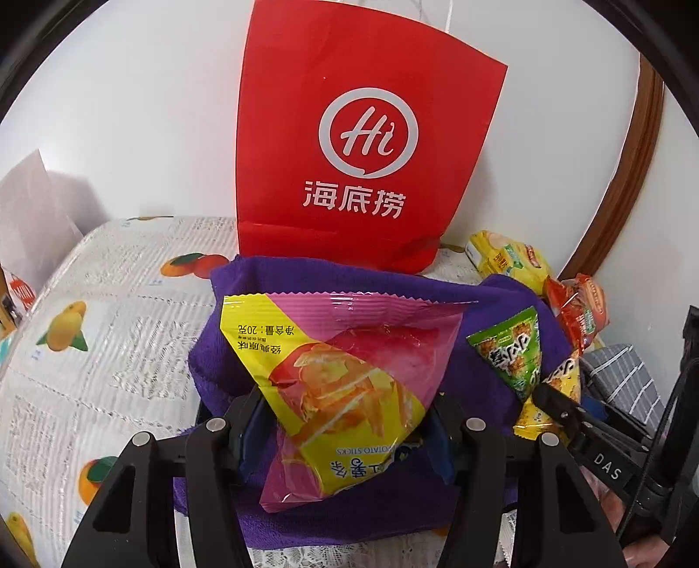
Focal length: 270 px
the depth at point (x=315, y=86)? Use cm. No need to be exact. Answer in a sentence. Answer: It's roughly 16 centimeters from the lens.
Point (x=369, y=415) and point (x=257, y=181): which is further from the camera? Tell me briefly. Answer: Looks like point (x=257, y=181).
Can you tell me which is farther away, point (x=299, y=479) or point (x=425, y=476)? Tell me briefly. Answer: Farther: point (x=425, y=476)
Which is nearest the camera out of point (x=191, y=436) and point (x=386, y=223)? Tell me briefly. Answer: Point (x=191, y=436), I think.
